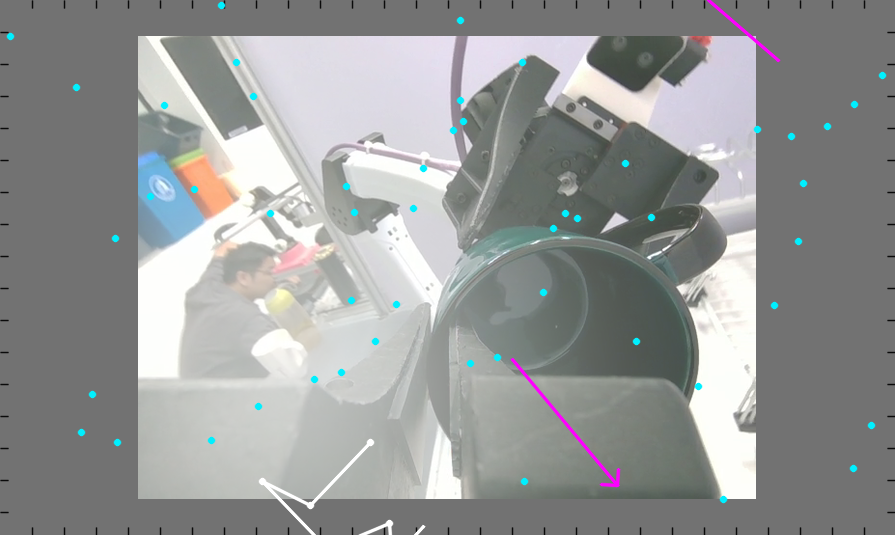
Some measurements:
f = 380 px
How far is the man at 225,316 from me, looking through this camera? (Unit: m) 1.209 metres
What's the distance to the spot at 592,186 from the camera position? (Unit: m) 0.241 metres
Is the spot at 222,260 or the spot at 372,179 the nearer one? the spot at 372,179
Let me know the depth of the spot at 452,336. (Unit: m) 0.109 metres
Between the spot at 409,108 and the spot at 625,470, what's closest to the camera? the spot at 625,470
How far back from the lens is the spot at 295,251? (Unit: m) 1.423 metres
